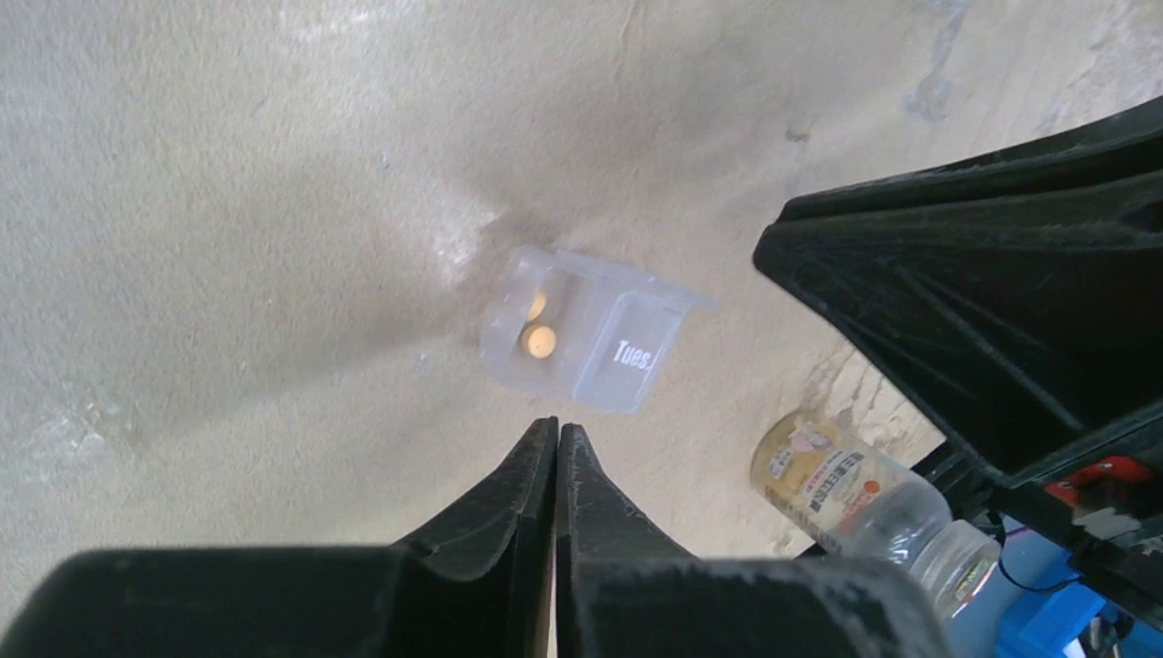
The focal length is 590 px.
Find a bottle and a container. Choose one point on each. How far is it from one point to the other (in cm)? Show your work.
Bottle: pixel (857, 501), depth ≈ 24.5 cm
Container: pixel (612, 311), depth ≈ 17.9 cm
Difference across the image ≈ 13.0 cm
Depth difference = 24.5 − 17.9 = 6.6 cm
Total distance = √(difference across the image² + depth difference²) = √(13.0² + 6.6²) = 14.6 cm
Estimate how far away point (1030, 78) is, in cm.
28.2
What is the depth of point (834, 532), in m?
0.251
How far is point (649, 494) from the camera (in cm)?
25.7
